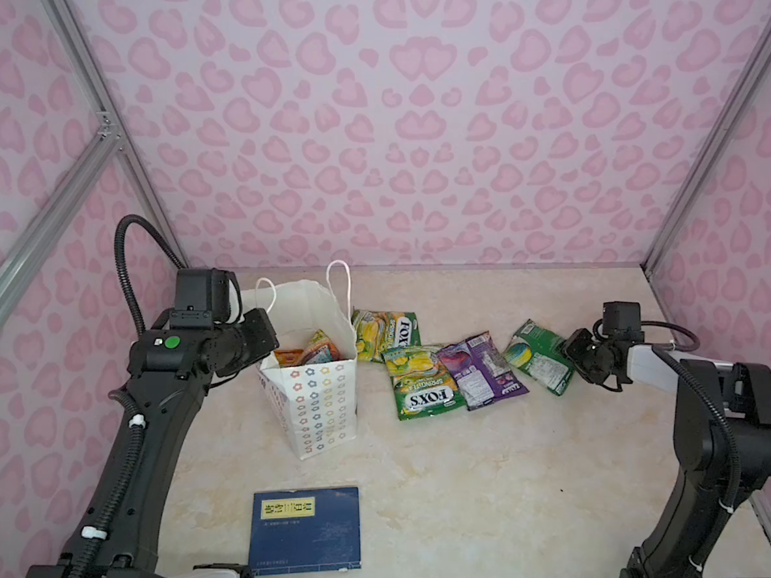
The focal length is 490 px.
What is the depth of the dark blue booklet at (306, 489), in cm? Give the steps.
Opposite edges: (254, 491), (358, 487)
Actual size ≈ 18.3 cm
Size in the image = √((358 - 254)² + (491 - 487)²) = 104 px
Depth = focal length · actual size / size in the image = 490 · 18.3 / 104 = 86.2 cm
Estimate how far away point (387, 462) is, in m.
0.92
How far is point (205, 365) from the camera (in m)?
0.52
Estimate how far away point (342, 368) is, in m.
0.75
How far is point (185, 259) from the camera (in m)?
1.23
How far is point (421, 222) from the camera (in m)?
1.16
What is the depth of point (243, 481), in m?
0.89
